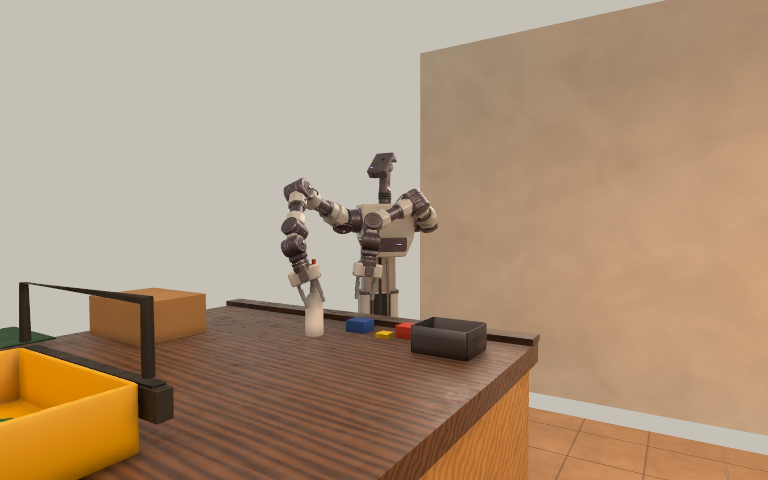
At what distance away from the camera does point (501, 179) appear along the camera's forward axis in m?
3.62

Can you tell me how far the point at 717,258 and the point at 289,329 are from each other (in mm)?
2665

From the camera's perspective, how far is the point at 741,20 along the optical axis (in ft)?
9.25

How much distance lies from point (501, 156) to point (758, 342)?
2.00 m

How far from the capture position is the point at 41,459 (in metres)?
0.72

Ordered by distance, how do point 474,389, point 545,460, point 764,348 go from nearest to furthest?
point 474,389, point 545,460, point 764,348

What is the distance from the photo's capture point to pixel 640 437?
279.2cm

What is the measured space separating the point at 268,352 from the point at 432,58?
3.11 metres

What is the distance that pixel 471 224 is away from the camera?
3758mm

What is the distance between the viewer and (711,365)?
294.7 centimetres

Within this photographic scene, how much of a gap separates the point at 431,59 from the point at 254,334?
9.681 ft

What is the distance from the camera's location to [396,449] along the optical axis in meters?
0.87

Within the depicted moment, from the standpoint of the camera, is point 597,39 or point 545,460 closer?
point 545,460

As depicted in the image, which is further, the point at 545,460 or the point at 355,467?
the point at 545,460

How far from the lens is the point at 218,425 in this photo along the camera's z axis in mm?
975

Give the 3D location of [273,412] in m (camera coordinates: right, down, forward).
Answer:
(-0.245, 0.382, 1.042)

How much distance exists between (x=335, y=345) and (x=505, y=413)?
59.1 cm

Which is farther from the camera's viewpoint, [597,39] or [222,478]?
[597,39]

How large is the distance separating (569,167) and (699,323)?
129.8 centimetres

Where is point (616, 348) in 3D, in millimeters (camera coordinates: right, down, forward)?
(1594, 744, 3229)

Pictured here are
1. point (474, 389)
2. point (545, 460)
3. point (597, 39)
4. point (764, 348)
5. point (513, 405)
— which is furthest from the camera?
point (597, 39)

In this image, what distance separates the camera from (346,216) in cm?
216.7

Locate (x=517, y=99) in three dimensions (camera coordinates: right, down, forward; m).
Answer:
(1.003, -1.055, 3.537)
